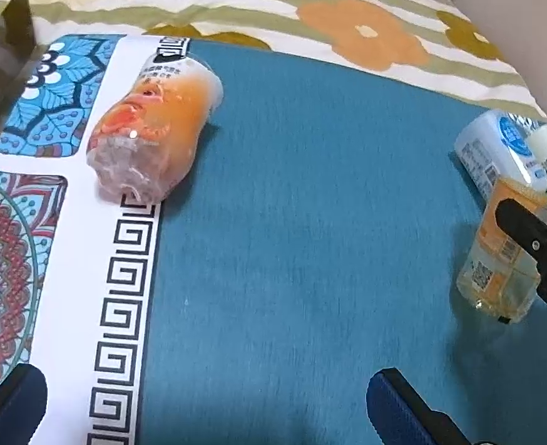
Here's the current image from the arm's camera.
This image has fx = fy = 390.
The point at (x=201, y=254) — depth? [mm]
Its depth is about 227 mm.
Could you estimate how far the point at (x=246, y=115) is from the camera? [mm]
292 mm or so.
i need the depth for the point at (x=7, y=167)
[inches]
Looks like 8.6 in.
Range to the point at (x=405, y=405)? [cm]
9.0 cm from the camera.
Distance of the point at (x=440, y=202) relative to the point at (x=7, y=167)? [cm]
~33.0 cm
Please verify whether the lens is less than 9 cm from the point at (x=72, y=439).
No
